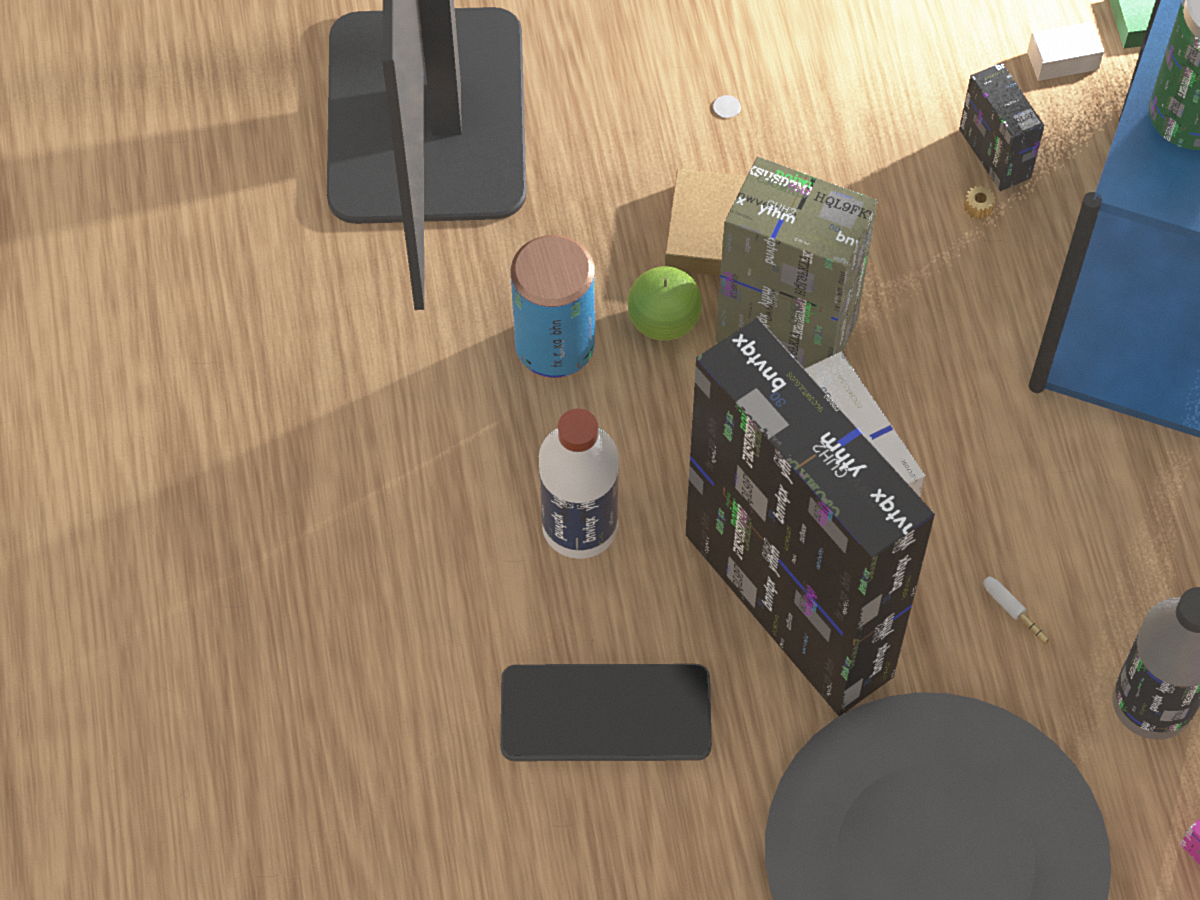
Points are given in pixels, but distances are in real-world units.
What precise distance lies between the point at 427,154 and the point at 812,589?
0.580m

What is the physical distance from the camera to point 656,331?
2.098 metres

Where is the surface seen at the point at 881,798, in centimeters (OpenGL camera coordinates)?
(21.2, -26.3, -194.0)

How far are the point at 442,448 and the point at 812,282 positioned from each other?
33.3 cm

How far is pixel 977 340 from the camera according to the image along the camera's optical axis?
6.992 feet

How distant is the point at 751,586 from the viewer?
1977 millimetres

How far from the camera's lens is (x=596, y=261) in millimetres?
2168

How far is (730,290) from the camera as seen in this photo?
205.1 centimetres

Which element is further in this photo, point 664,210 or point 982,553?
point 664,210

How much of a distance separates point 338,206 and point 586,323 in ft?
0.873

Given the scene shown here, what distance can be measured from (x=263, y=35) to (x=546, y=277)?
43.3 centimetres

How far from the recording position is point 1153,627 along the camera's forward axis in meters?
1.863

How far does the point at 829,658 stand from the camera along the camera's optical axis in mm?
1916

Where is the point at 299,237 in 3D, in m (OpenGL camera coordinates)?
(-0.255, 0.180, -2.180)

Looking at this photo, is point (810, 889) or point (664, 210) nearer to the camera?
point (810, 889)

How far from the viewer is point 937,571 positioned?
6.669ft

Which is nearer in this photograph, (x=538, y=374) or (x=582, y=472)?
(x=582, y=472)
